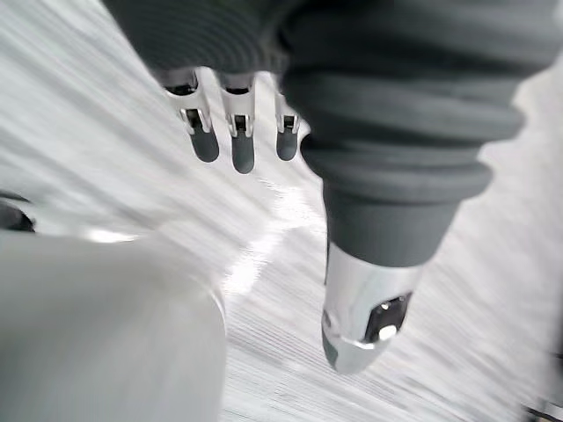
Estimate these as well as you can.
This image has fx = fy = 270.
Estimate, in the real 3D scene, the distance from the point at (388, 285) to the point at (431, 74). (Unit: cm) Number only.
5.6
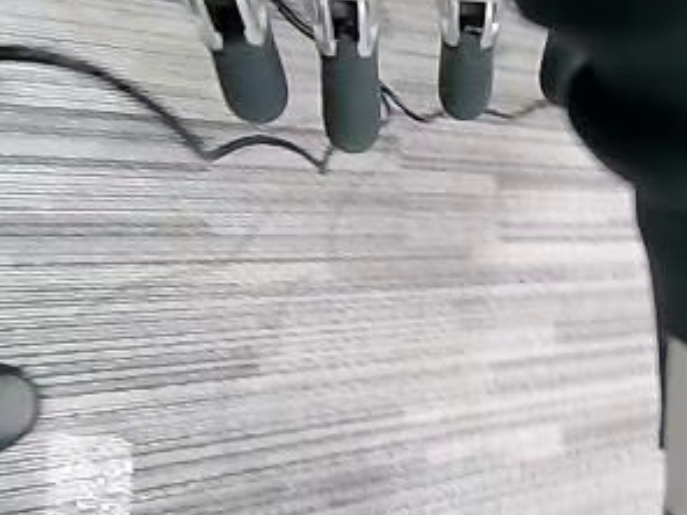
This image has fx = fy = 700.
Estimate, in the real 3D scene, the distance from the point at (416, 202) to the point at (595, 214). (Unit: cm) Number only.
23.4
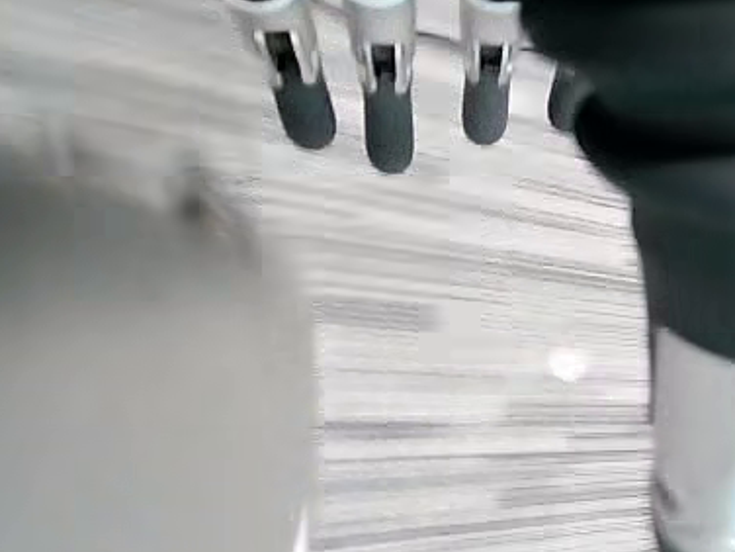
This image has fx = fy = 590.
Estimate, in the real 3D scene, the distance from the point at (217, 63) to the point at (491, 425). (Unit: cm) Number only.
49.1
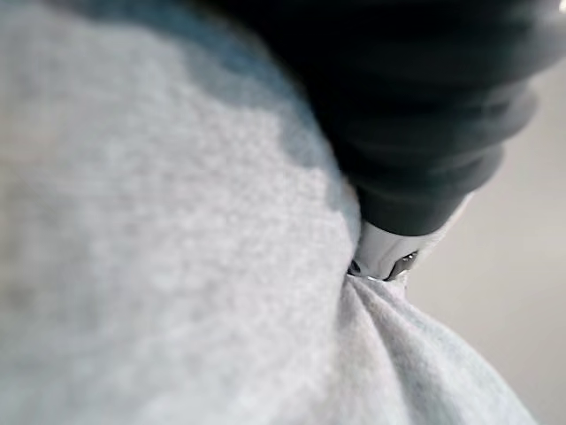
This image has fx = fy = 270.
Estimate, in the real 3D scene, the distance from the point at (43, 312) to the point at (276, 73). (Unit: cm) Number only.
6.3
